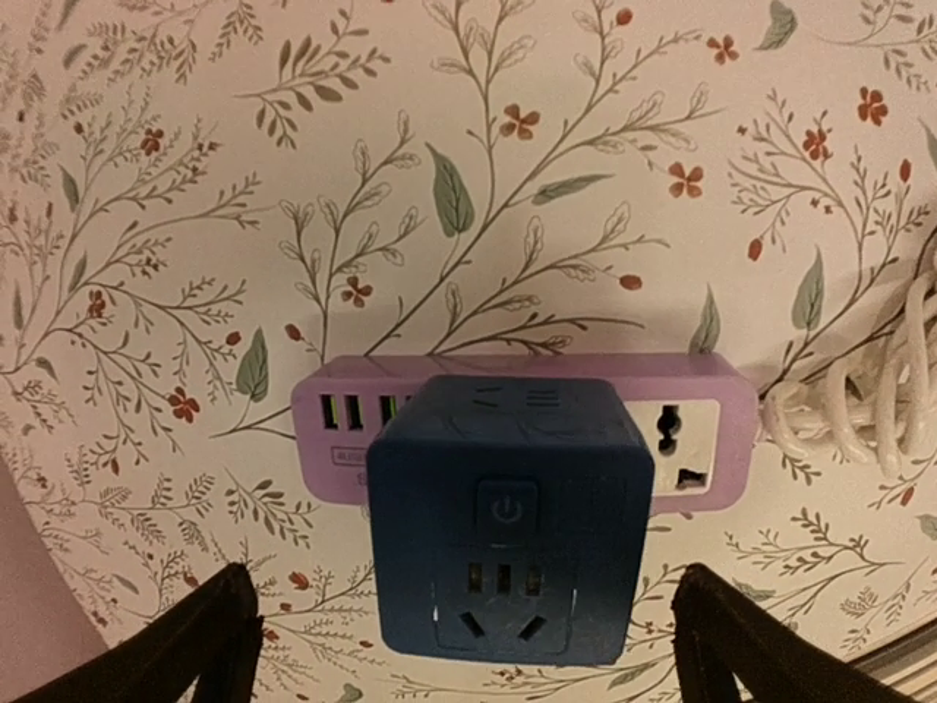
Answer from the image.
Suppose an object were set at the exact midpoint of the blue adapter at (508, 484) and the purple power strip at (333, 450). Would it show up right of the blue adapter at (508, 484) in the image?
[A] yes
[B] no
[B] no
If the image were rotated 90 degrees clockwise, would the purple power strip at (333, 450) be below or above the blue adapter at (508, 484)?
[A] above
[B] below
[A] above
